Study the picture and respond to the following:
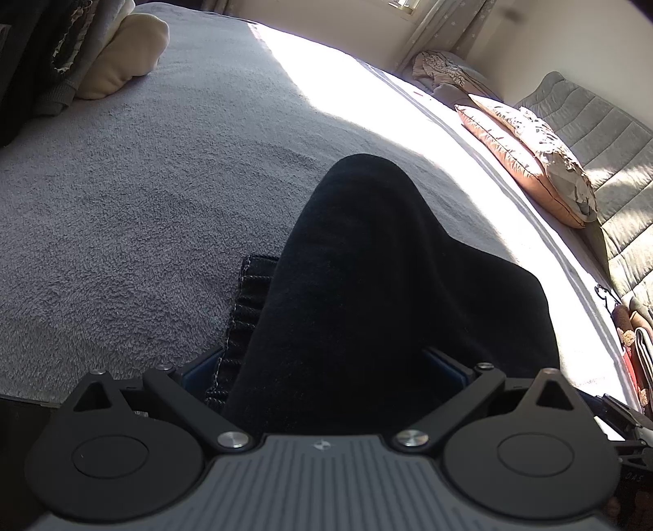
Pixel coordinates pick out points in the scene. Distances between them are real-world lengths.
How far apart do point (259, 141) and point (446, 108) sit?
4.633 feet

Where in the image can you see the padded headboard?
(591, 135)

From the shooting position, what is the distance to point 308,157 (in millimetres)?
310

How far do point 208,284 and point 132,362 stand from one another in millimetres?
65

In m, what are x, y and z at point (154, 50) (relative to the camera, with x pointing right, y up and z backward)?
(-0.225, 0.304, -0.276)

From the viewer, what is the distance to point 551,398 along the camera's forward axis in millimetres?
68

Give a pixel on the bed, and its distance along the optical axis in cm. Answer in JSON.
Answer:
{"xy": [122, 204], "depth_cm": 17.4}

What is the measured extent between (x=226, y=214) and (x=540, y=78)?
7.169 ft

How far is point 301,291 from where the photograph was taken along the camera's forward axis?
11.3cm

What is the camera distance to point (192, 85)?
13.28 inches

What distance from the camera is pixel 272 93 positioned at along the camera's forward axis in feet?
1.372

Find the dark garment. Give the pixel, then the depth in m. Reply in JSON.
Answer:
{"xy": [367, 286], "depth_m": 0.123}

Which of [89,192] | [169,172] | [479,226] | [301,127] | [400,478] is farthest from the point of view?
[479,226]

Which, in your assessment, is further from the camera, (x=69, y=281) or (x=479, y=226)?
(x=479, y=226)

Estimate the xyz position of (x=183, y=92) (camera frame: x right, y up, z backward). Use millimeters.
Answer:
(-181, 243, -317)

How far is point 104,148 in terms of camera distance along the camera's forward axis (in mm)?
199

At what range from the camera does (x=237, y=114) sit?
32.5cm

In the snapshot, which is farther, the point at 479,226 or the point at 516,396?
the point at 479,226

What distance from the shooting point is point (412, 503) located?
1.54 inches

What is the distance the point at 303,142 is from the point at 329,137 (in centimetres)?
6.0
